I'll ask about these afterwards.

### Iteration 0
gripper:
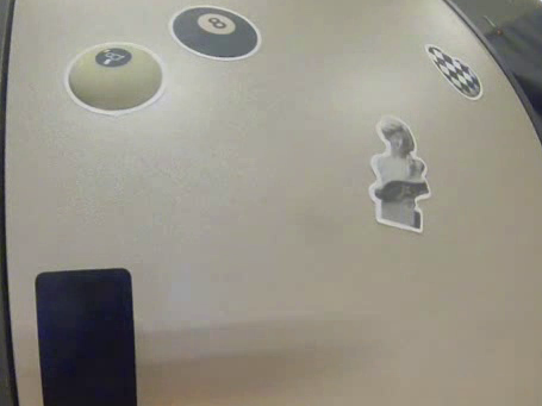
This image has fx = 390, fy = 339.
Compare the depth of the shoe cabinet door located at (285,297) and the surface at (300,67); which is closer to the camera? The shoe cabinet door located at (285,297) is closer.
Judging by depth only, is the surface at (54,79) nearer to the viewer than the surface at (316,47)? yes
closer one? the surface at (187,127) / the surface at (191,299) That's the surface at (191,299).
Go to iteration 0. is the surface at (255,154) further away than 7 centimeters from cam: yes

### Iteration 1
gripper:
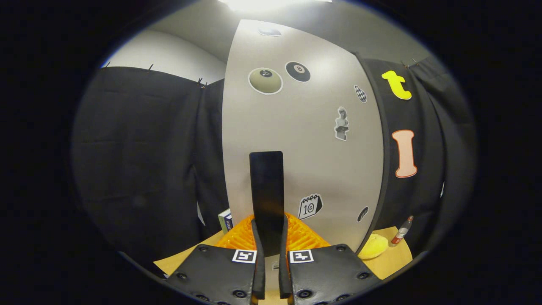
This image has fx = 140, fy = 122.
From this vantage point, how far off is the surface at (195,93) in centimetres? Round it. About 95 centimeters from the camera.

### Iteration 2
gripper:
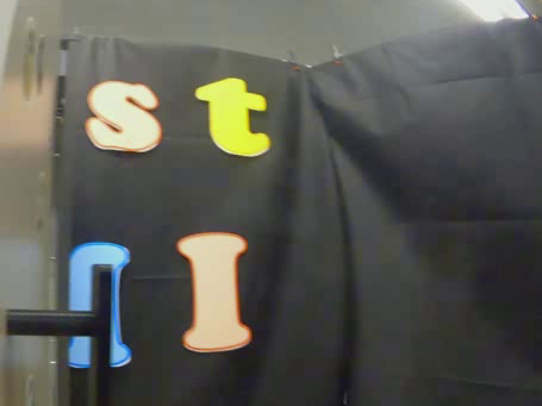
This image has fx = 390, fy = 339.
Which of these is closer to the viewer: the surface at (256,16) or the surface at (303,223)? The surface at (303,223) is closer.
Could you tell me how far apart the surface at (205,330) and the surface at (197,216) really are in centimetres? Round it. I'd say 31 centimeters.
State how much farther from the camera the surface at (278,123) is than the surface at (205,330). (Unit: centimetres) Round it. The surface at (278,123) is farther by 26 centimeters.

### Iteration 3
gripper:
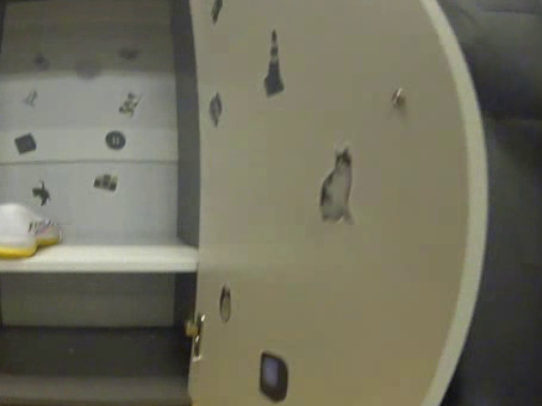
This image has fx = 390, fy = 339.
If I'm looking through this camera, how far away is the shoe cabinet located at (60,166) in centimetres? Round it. Somewhere near 63 centimeters.

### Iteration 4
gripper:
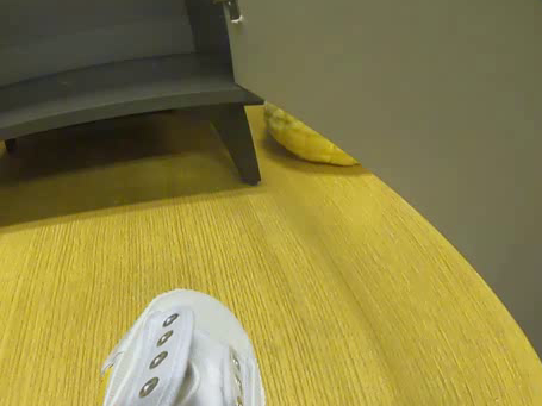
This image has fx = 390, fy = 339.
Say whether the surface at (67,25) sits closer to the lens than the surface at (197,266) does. no
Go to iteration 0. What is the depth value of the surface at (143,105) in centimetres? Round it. Somewhere near 15 centimeters.
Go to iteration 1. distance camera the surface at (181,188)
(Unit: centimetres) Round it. Depth: 78 centimeters.
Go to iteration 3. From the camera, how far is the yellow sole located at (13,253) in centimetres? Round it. Estimated at 36 centimeters.
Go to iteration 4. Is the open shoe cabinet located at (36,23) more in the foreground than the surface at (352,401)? no
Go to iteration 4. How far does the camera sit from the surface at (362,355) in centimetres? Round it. I'd estimate 24 centimeters.
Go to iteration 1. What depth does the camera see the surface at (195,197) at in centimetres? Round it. Its depth is about 87 centimeters.
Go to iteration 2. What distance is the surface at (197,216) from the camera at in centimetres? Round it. Somewhere near 93 centimeters.
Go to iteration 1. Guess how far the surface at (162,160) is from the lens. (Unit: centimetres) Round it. Looks like 70 centimeters.
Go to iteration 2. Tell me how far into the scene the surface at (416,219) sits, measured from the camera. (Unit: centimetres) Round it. It's roughly 97 centimeters from the lens.
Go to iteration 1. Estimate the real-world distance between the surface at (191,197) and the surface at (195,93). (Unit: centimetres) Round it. That's roughly 99 centimeters.
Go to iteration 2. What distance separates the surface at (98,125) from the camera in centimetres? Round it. The depth is 87 centimeters.
